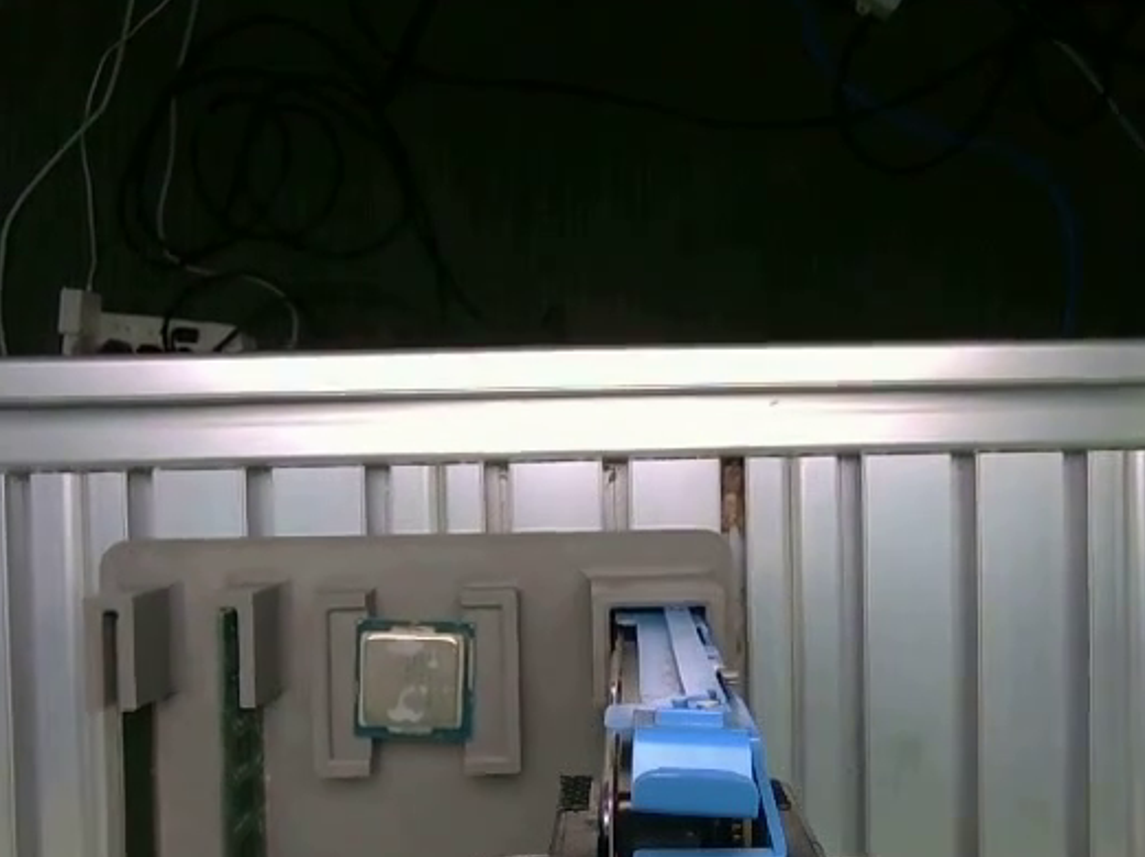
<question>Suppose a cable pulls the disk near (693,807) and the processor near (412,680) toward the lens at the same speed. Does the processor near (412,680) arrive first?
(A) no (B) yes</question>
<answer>(A)</answer>
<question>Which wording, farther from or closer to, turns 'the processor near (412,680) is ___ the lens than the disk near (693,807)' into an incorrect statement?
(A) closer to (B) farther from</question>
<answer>(A)</answer>
